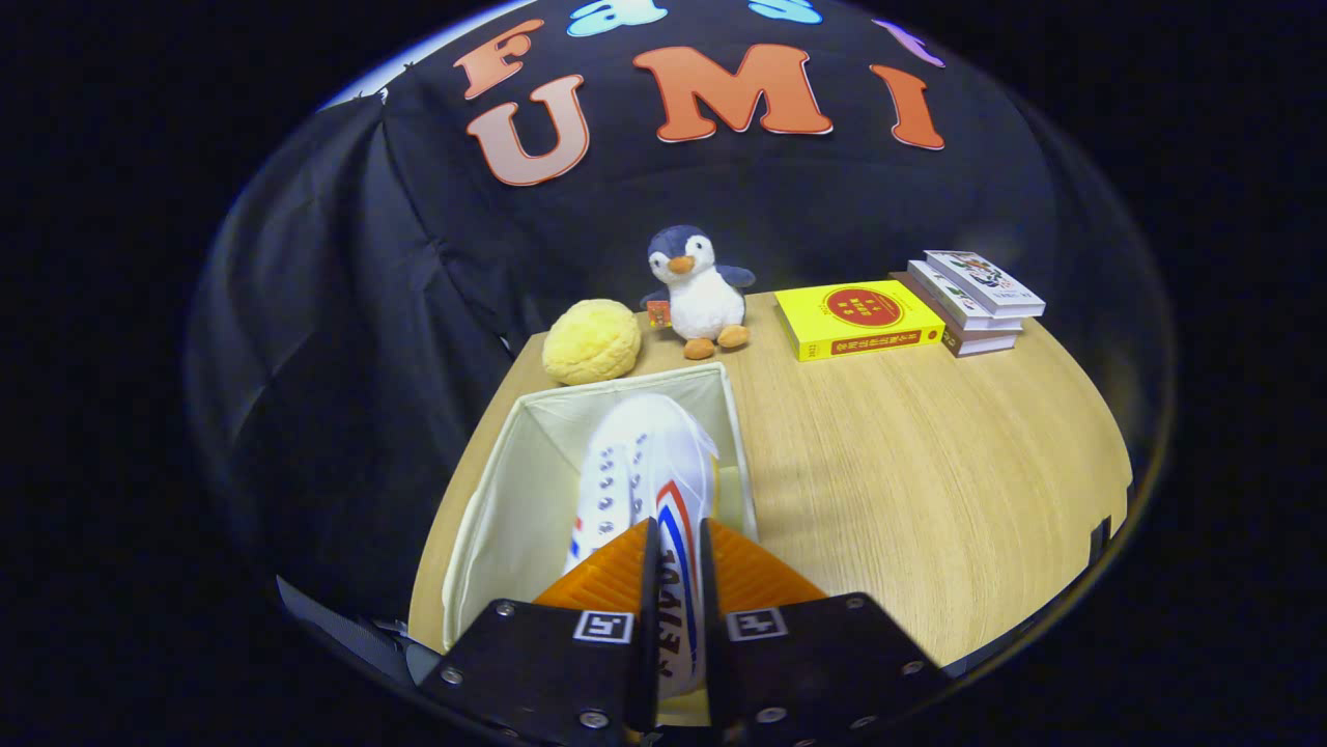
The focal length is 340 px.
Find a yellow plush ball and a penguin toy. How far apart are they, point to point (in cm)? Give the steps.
Yellow plush ball: at (592, 339), depth ≈ 49.0 cm
Penguin toy: at (698, 291), depth ≈ 50.4 cm
Difference in the image plane ≈ 18.1 cm
Depth difference = 50.4 − 49.0 = 1.4 cm
Distance = √(difference in the image plane² + depth difference²) = √(18.1² + 1.4²) = 18.2 cm
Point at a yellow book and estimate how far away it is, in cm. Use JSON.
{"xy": [859, 319], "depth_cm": 47.7}
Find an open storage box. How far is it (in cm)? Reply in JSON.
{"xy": [498, 489], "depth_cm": 22.9}
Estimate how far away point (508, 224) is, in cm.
73.0
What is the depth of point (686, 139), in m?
0.517
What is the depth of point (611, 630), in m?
0.063
